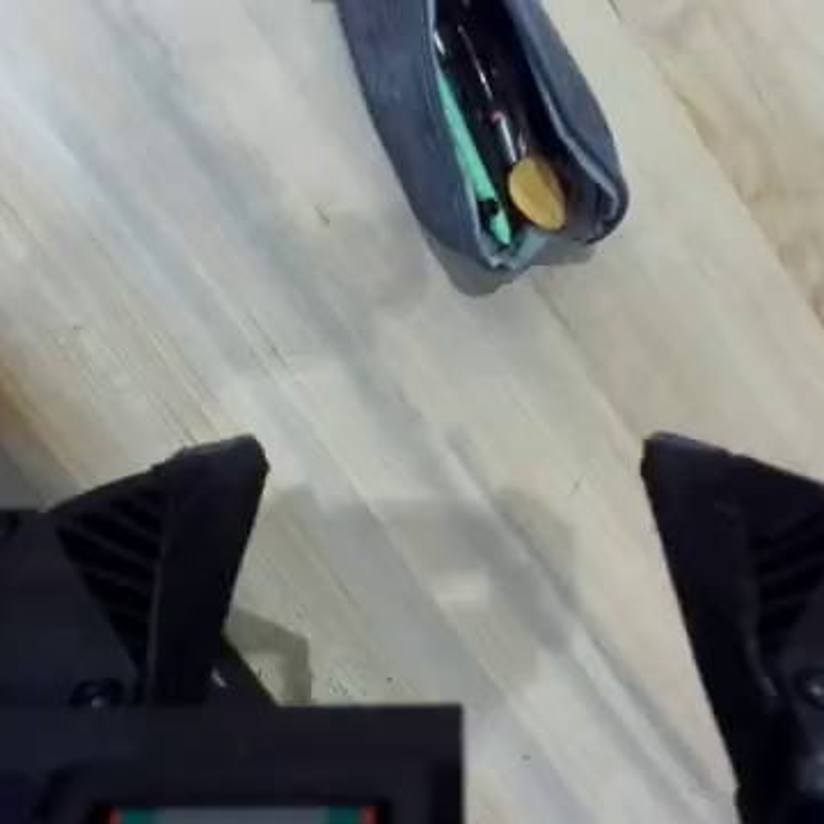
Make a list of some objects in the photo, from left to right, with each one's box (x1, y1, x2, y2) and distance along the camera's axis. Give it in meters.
1. dark gray pencil case: [339, 0, 627, 270]; 0.409 m
2. green pen: [437, 69, 513, 247]; 0.432 m

